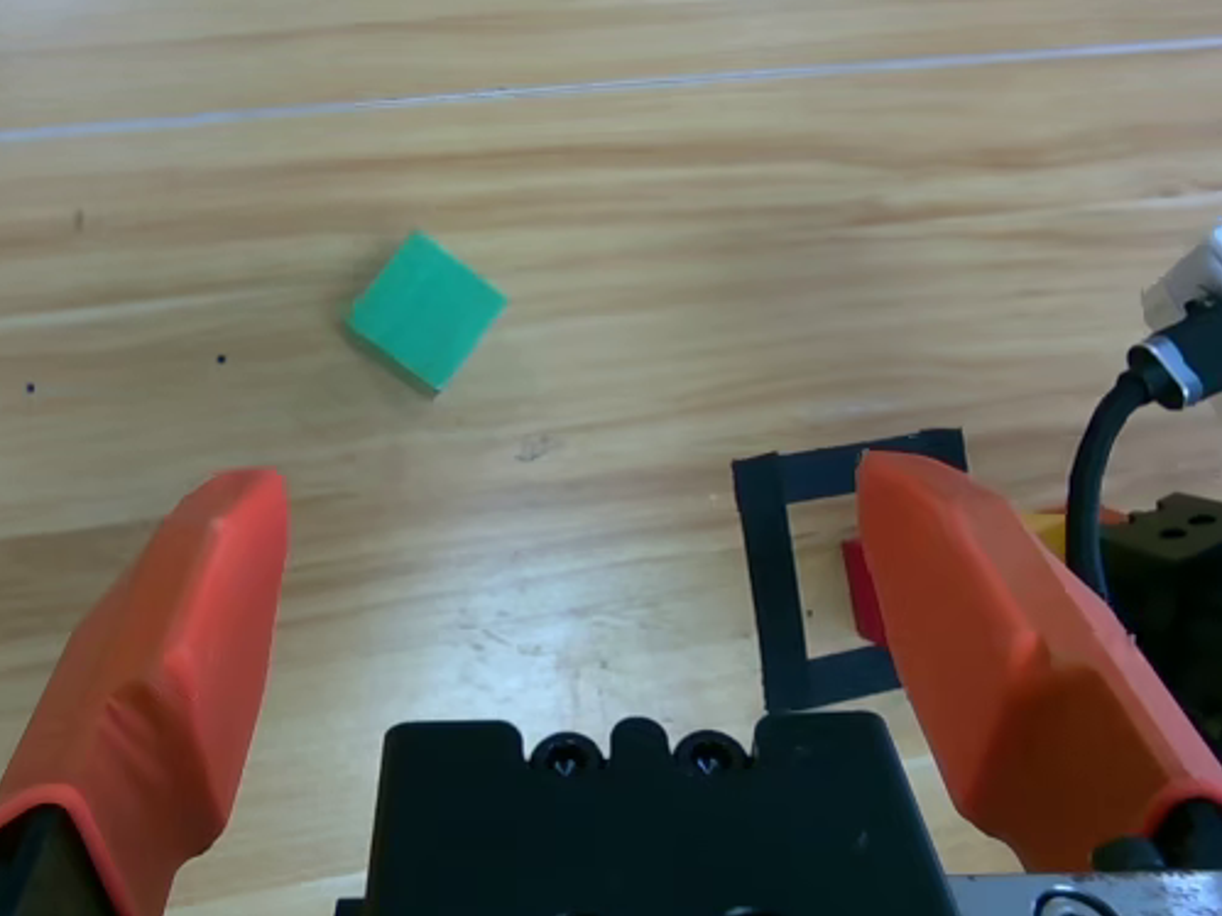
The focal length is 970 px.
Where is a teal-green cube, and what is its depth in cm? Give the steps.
Location: (427, 312)
Endpoints: (379, 276), (474, 348)
Size in the image = √((474 − 379)² + (348 − 276)²) = 119 px
Actual size ≈ 4.0 cm
Distance = focal length × actual size ÷ size in the image = 970 × 4.0 ÷ 119 = 32.6 cm
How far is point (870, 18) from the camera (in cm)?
40.2
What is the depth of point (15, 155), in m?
0.346
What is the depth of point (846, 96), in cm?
39.9
